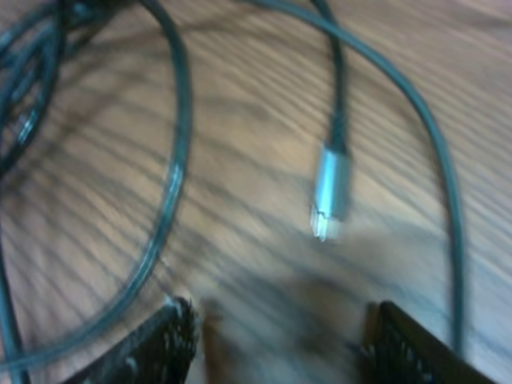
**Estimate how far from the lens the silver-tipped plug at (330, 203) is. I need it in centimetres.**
11.4

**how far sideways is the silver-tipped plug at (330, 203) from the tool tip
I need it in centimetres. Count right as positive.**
1.4

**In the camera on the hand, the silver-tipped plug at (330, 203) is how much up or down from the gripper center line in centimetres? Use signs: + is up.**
2.0

